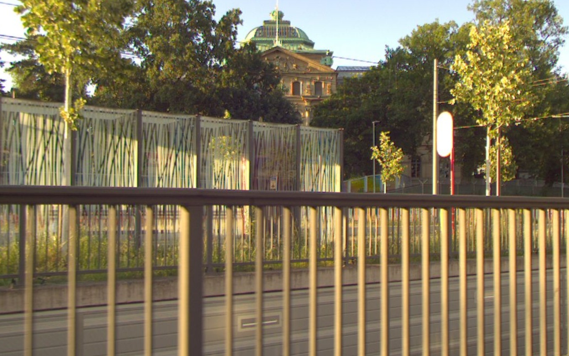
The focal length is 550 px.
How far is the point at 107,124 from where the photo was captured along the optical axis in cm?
991

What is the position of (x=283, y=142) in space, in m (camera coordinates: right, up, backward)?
(-0.03, 0.76, -12.13)

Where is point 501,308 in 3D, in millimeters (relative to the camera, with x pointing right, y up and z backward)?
(4234, -2452, -10802)

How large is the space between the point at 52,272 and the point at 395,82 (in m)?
52.3

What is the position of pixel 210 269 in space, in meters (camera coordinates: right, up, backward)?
(-1.04, -1.24, -7.61)

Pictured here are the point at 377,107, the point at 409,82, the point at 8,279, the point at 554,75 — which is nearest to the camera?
the point at 8,279

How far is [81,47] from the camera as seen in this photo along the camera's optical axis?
7.92 meters

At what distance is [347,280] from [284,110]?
4417 cm

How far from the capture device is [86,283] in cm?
663

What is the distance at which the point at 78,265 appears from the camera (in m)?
6.80

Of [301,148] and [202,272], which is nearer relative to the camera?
[202,272]

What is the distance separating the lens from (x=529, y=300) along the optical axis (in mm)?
11337

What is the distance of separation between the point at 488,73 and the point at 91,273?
10397 mm

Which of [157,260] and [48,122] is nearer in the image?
[157,260]

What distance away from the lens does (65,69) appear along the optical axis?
8200 mm

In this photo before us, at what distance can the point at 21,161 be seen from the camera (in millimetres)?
9112

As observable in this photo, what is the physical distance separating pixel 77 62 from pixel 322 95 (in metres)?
71.8

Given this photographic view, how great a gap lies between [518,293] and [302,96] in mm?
68747

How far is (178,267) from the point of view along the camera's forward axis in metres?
7.80

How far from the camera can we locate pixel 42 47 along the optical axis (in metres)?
7.98

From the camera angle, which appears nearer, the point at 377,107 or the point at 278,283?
the point at 278,283

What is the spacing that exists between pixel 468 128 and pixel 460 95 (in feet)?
137

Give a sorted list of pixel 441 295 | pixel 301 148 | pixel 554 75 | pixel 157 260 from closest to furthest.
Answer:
pixel 157 260, pixel 441 295, pixel 301 148, pixel 554 75
